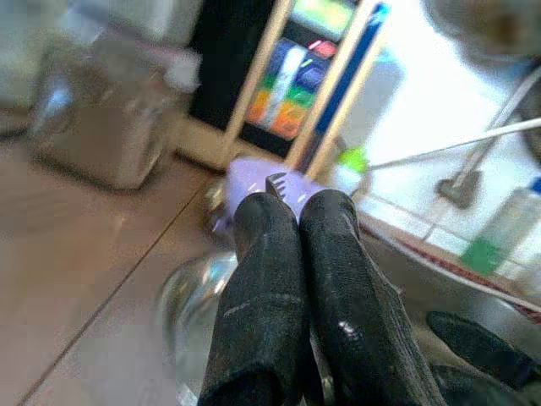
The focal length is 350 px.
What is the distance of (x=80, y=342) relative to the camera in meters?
0.184

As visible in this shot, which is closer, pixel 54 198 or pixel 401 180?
pixel 54 198

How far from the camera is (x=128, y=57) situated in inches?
10.96

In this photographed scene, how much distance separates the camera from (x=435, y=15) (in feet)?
1.643

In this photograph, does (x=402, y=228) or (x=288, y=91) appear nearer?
(x=288, y=91)

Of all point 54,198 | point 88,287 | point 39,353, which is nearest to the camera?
point 39,353

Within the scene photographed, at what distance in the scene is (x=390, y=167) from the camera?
1.994 feet

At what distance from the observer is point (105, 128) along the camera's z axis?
29.6 centimetres

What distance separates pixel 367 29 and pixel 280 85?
0.381 feet

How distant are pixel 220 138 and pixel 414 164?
0.363 metres

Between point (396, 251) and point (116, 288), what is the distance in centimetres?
46.0

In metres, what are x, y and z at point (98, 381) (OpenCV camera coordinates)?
(-0.088, 0.090, 0.171)

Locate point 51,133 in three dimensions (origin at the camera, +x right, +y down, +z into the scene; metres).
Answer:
(-0.195, -0.062, 0.298)

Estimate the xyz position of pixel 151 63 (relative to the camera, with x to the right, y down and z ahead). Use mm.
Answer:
(-103, -118, 287)

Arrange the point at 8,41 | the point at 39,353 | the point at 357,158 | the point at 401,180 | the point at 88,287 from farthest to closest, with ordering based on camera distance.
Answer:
1. the point at 401,180
2. the point at 357,158
3. the point at 8,41
4. the point at 88,287
5. the point at 39,353

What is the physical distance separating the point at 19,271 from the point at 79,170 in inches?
5.11

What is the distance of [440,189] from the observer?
61.1cm

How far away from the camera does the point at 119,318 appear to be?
207 mm

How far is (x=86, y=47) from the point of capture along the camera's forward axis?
269 mm

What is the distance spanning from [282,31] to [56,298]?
342 millimetres

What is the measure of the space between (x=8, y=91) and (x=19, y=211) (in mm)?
196

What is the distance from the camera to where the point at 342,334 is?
56 mm
